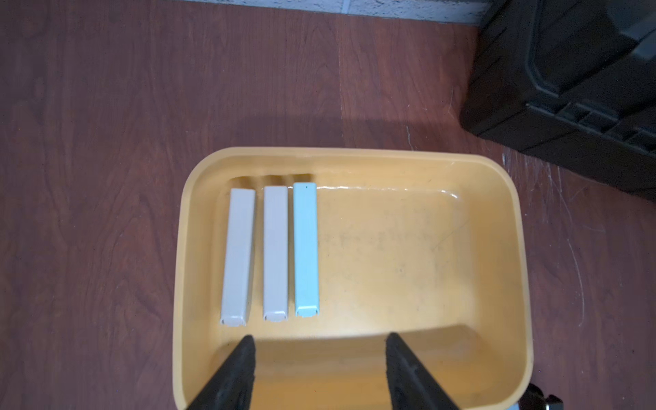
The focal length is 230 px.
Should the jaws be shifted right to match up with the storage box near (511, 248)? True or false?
true

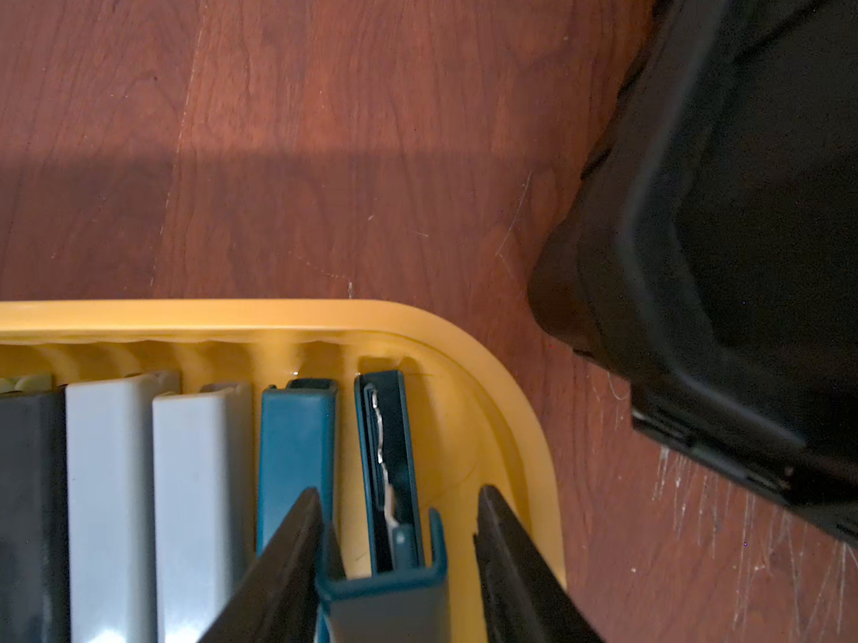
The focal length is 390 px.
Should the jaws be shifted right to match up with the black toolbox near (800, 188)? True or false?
true

